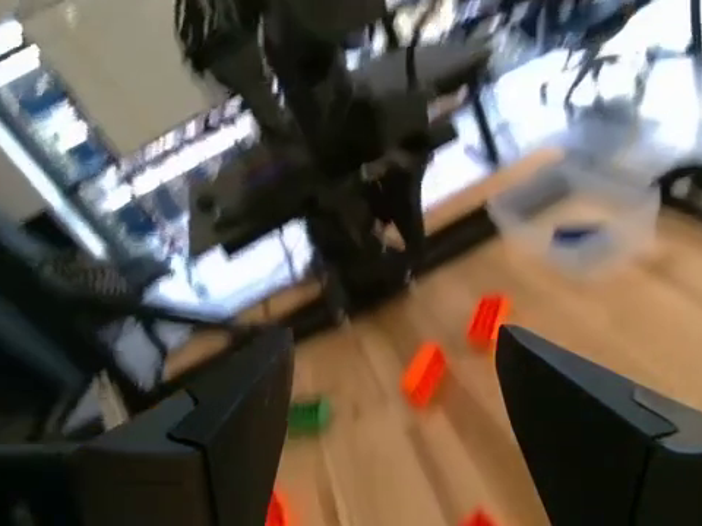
- point-to-point distance the surface at (511, 506)–the surface at (419, 135) (cm): 31
- farther object (the surface at (419, 135) | the surface at (559, 60)): surface at (559, 60)
- the surface at (394, 123)–the surface at (495, 154) distance (cm): 261
- range offset the surface at (584, 97) behind the surface at (511, 506) (cm): 274
- the surface at (495, 154) z-depth (cm): 278
- depth diff the surface at (394, 123) - the surface at (167, 494) (cm): 31
- the surface at (167, 494) / the surface at (584, 97) distance (cm): 363
